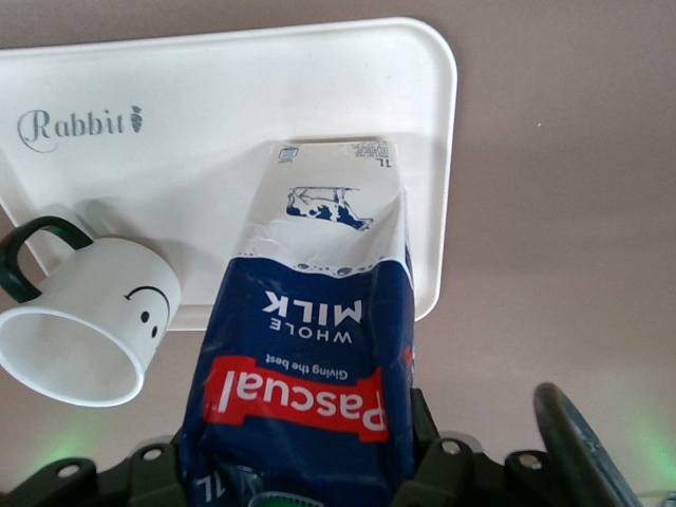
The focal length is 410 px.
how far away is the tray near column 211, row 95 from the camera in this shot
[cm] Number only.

24.4

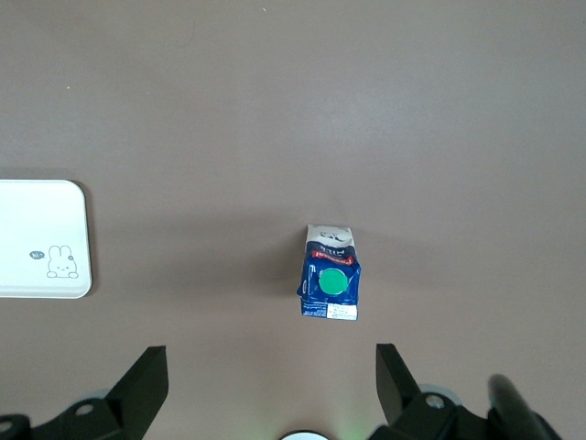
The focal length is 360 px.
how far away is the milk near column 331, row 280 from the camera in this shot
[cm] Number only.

43.4

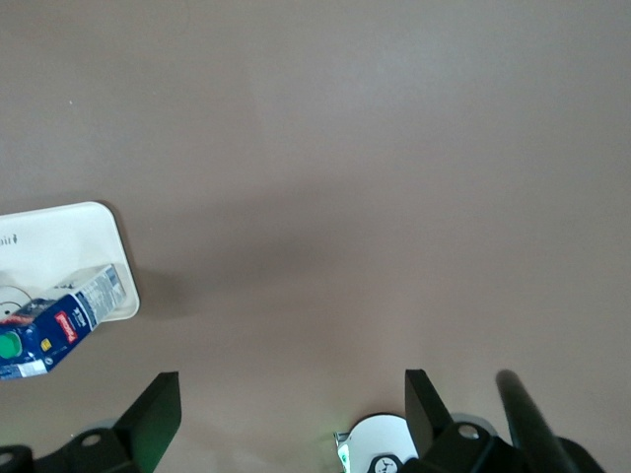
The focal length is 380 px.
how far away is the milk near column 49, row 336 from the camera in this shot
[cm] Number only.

51.6

